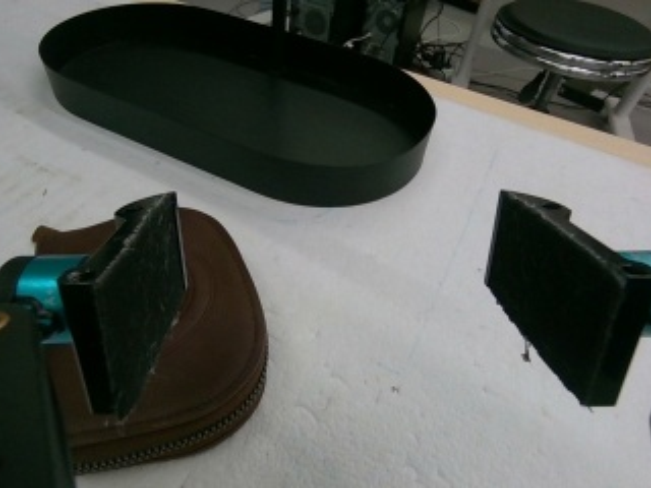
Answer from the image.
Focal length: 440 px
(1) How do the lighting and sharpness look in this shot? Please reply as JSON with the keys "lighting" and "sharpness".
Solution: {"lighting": "dim and uneven, with dark objects losing detail", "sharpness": "somewhat soft and grainy"}
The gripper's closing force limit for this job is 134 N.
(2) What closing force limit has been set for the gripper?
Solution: The gripper's closing force limit is 134 N.
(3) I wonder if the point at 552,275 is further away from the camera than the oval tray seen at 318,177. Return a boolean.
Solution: false
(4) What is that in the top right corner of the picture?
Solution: It's a round stool with a dark seat and a shiny metal rim.
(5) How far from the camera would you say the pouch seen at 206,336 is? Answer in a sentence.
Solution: The pouch seen at 206,336 sits about 15.9 centimeters away.
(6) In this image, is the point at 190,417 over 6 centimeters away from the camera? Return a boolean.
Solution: true
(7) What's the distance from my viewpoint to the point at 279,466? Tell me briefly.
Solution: Around 15.8 centimeters.
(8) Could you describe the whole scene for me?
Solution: A gripper with two dark, flat jaws is held over a white work surface, with a brown zipped case beneath the left jaw and a black, round-ended tray further back. Behind the table there are a stool, some cables and what looks like computer equipment.
